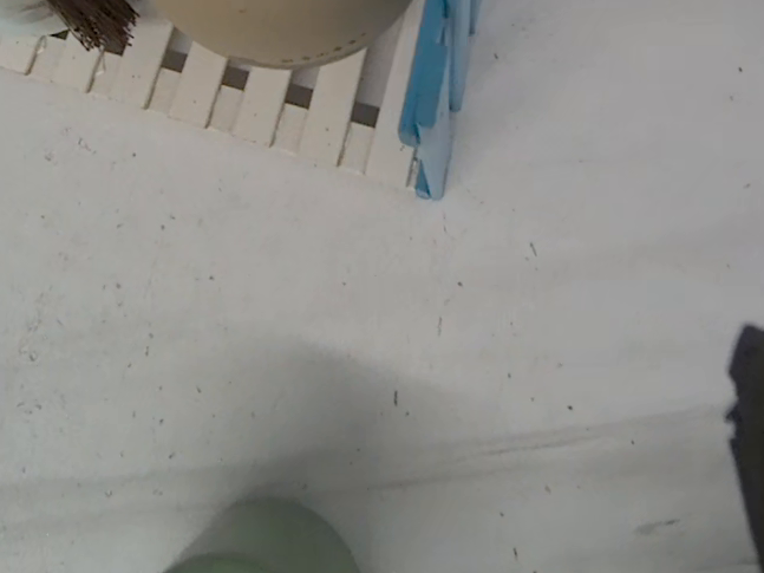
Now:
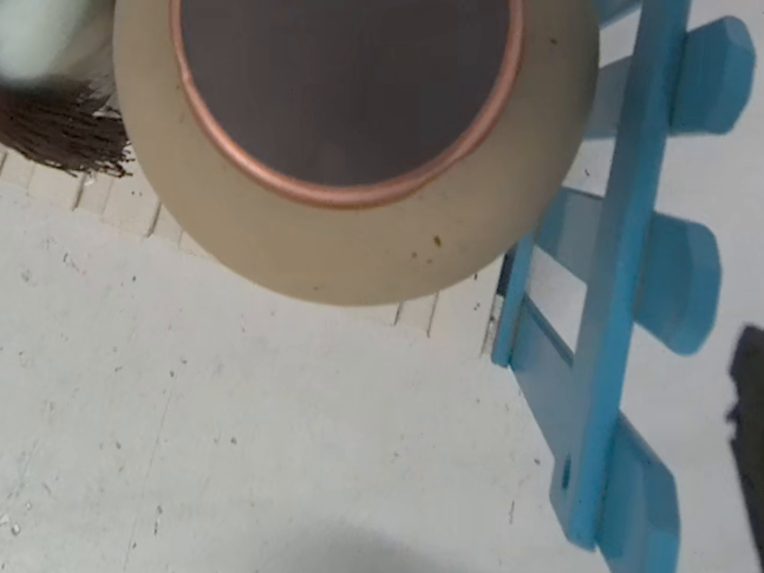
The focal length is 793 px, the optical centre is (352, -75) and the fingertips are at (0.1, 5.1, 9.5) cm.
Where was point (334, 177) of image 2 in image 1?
out of view
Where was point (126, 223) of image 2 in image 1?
[128, 99]
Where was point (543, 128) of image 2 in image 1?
out of view
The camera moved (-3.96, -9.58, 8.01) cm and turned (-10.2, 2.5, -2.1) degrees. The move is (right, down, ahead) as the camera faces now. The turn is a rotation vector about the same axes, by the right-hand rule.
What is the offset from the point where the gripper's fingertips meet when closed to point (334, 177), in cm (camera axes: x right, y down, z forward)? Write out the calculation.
Match in image 1: out of view, so can't triangulate
Depth by eye ≈ 15.3 cm
Right of the camera ≈ -0.4 cm
Down from the camera ≈ 4.5 cm
Offset = (right, down, depth) − fingertips = (-0.4, 4.5, 15.3) − (0.1, 5.1, 9.5) = (-0.5, -0.6, 5.8) cm
Between the fingers? no
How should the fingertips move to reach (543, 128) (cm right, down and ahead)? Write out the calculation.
Match in image 1: out of view, so can't triangulate
Depth by eye ≈ 17.5 cm
Right of the camera ≈ 4.2 cm
Down from the camera ≈ 4.2 cm
Offset = (right, down, depth) − fingertips = (4.2, 4.2, 17.5) − (0.1, 5.1, 9.5) = (4.1, -0.9, 8.0) cm
Between the fingers? no
